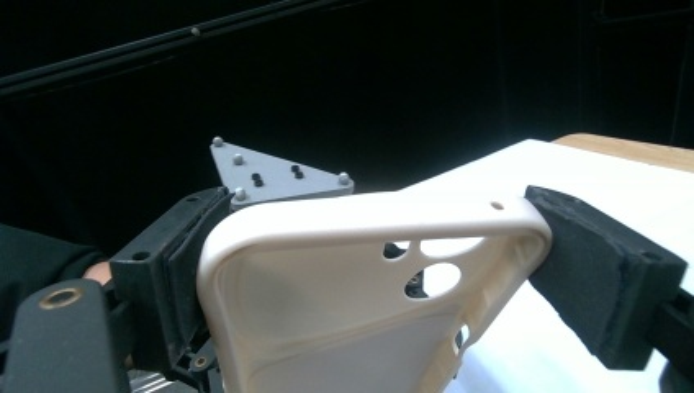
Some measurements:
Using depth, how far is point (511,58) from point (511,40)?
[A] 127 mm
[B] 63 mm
[B] 63 mm
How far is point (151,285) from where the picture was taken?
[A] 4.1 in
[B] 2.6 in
[B] 2.6 in
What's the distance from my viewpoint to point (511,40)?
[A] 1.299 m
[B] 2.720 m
[A] 1.299 m
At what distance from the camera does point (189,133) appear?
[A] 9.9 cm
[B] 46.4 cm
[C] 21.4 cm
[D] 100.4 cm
[D] 100.4 cm
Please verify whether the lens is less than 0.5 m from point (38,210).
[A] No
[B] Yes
[A] No
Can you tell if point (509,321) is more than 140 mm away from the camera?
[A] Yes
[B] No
[A] Yes
